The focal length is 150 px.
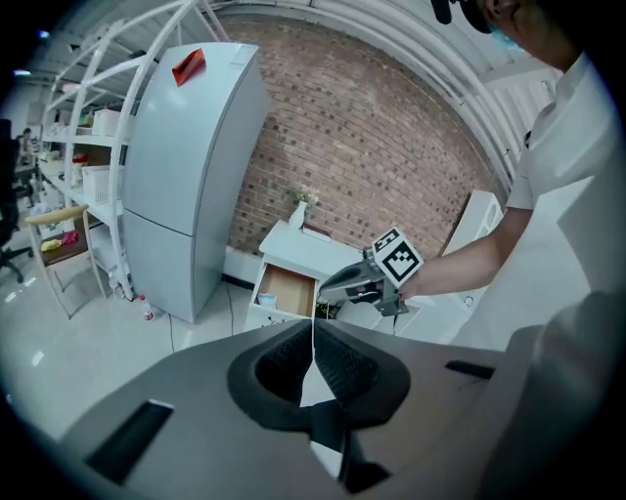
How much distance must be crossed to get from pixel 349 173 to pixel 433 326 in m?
1.893

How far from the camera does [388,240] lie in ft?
0.803

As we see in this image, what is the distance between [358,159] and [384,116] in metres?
0.501

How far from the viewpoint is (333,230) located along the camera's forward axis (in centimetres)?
137.5

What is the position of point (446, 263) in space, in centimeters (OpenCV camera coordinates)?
(26.0, 3.1, 23.6)

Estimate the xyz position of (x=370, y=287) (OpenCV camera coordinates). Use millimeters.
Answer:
(101, 73, 257)

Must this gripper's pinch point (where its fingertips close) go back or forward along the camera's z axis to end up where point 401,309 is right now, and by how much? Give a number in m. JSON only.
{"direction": "forward", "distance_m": 0.160}

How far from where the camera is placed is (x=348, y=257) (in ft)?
3.725

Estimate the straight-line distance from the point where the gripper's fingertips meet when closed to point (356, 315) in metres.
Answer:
1.373

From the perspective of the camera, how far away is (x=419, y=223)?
1.422 metres

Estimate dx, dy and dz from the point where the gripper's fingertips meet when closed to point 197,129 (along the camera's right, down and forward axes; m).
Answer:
(-0.486, -0.536, 0.299)

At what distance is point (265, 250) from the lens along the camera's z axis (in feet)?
2.222

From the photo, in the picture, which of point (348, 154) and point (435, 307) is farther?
point (435, 307)

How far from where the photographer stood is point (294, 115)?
3.129ft

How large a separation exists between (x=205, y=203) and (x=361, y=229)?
125.7 centimetres

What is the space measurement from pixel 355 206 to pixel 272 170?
0.788 m

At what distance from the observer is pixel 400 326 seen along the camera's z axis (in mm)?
1128

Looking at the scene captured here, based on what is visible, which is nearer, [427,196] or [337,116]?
[337,116]

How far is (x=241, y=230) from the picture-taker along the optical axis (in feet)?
4.202

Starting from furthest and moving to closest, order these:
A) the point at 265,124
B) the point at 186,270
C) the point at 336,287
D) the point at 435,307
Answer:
the point at 435,307, the point at 265,124, the point at 186,270, the point at 336,287

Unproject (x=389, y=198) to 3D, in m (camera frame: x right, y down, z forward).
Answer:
(0.720, -0.471, 1.296)

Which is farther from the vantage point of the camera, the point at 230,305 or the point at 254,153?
the point at 230,305

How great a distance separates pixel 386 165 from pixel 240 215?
140.0 centimetres

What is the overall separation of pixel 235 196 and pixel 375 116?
1.363 m

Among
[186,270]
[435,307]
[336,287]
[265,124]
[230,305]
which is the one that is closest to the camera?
[336,287]

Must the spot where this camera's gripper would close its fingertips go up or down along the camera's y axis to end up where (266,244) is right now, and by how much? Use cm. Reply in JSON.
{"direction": "up", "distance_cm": 6.9}

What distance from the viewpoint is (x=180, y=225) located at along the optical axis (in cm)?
56.3
